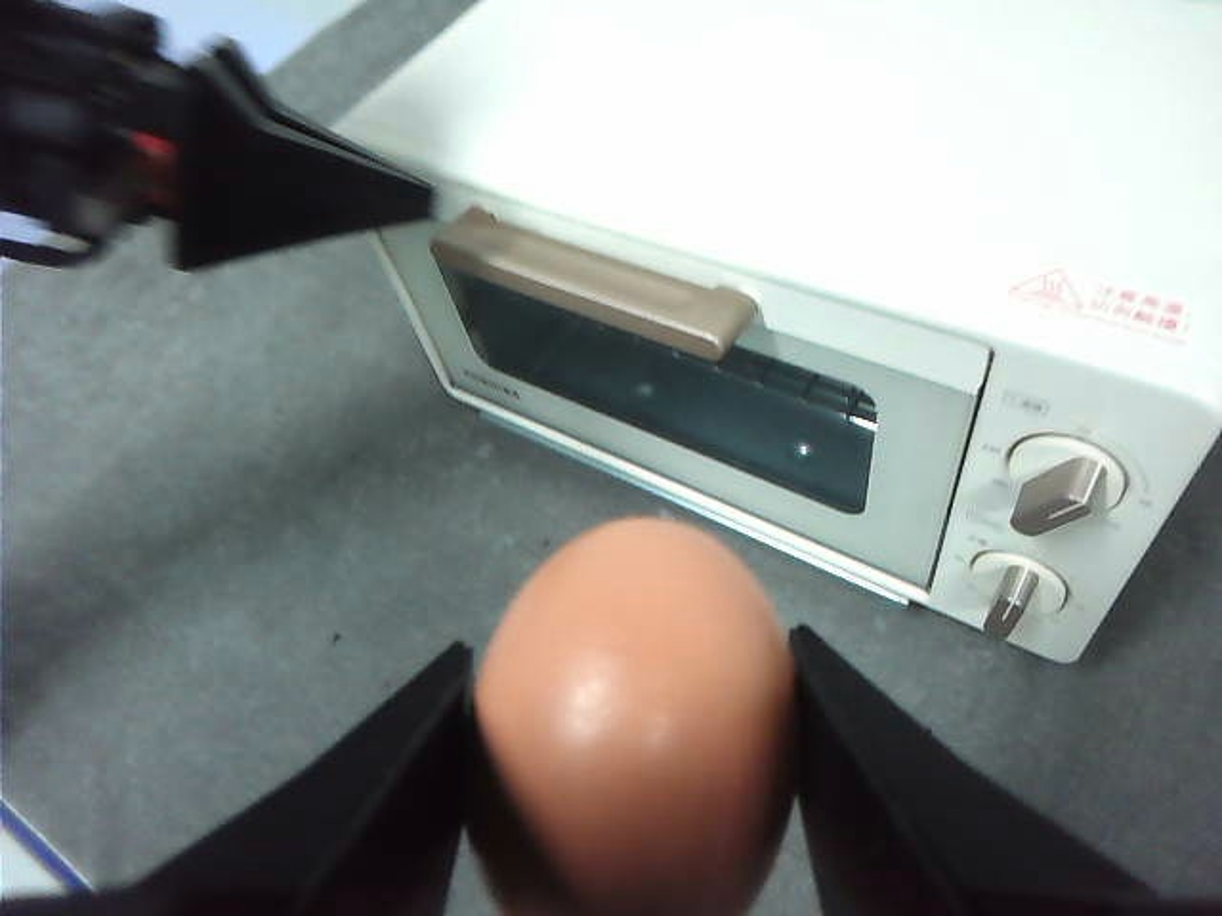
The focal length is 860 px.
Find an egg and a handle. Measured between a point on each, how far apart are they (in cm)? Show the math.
Egg: pixel (634, 686), depth ≈ 9.0 cm
Handle: pixel (684, 315), depth ≈ 30.5 cm
Offset across the image ≈ 7.6 cm
Depth offset = 30.5 − 9.0 = 21.5 cm
Total distance = √(offset across the image² + depth offset²) = √(7.6² + 21.5²) = 22.8 cm
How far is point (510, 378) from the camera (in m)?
0.482
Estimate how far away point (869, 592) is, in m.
0.436
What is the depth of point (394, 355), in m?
0.593
